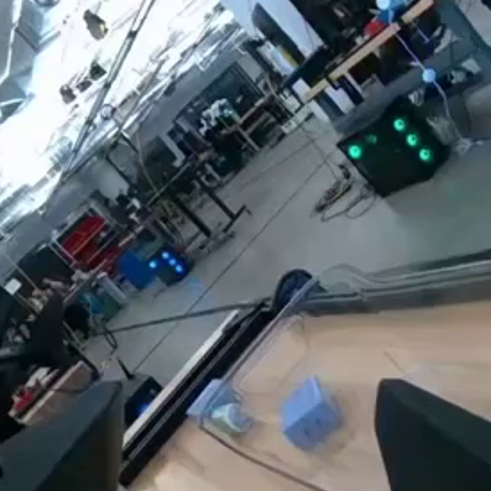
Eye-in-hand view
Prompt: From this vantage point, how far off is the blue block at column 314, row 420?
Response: 50.1 centimeters

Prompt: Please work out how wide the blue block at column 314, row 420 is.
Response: 5.4 centimeters

